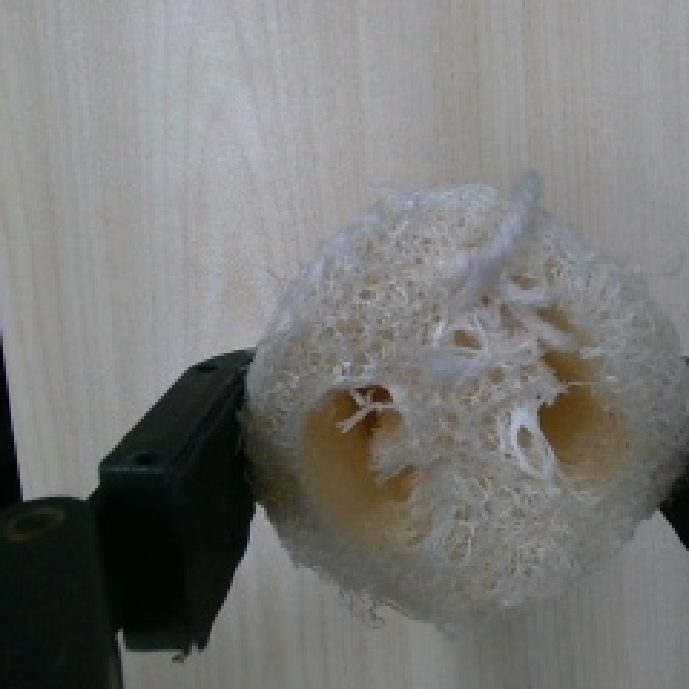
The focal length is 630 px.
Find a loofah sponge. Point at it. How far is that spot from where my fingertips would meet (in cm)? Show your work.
Where the fingertips would meet: at (444, 380), depth ≈ 11.2 cm
Loofah sponge: at (469, 409), depth ≈ 6.9 cm
Ahead = object depth − fingertip depth = 6.9 − 11.2 = -4.3 cm
Right of the fingertips ≈ -0.1 cm
Down from the fingertips ≈ 0.1 cm
Total distance = √(ahead² + right² + down²) = √((-4.3)² + (-0.1)² + 0.1²) = 4.3 cm
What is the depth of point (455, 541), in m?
0.073
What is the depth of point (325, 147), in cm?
16.0
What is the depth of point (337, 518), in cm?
7.4
